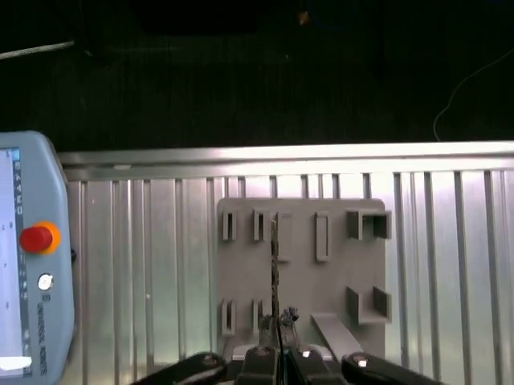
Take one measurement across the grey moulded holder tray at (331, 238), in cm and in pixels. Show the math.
Actual size ≈ 20.5 cm
Edge pixels: (217, 278), (384, 279)
Apparent size = √((384 − 217)² + (279 − 278)²) = 167 px
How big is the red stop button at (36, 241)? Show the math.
Actual size ≈ 2.9 cm
Edge pixels: (36, 226), (36, 253)
Apparent size = 253 − 226 = 27 px
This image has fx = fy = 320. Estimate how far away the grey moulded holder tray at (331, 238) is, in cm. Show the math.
Distance = focal length × actual size ÷ apparent size = 320 × 20.5 ÷ 167 = 39.3 cm
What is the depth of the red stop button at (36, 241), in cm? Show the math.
Distance = focal length × actual size ÷ apparent size = 320 × 2.9 ÷ 27 = 34.4 cm
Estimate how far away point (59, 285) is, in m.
0.354
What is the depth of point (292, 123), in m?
1.185
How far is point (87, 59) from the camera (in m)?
1.177
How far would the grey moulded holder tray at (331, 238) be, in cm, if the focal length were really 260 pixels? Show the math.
Distance = focal length × actual size ÷ apparent size = 260 × 20.5 ÷ 167 = 31.9 cm
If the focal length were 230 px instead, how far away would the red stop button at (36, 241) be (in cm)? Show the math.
Distance = focal length × actual size ÷ apparent size = 230 × 2.9 ÷ 27 = 24.7 cm
